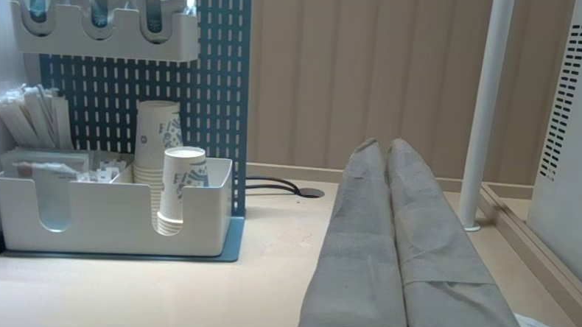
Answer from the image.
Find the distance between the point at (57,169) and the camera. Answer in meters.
The depth is 0.636 meters.

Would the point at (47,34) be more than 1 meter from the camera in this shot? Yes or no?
no

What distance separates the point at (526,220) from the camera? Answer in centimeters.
It's roughly 85.2 centimeters from the lens.

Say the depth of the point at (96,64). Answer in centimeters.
About 72.8 centimeters from the camera.

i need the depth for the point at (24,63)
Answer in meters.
The camera is 0.708 meters from the point at (24,63).

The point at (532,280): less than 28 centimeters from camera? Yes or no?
no

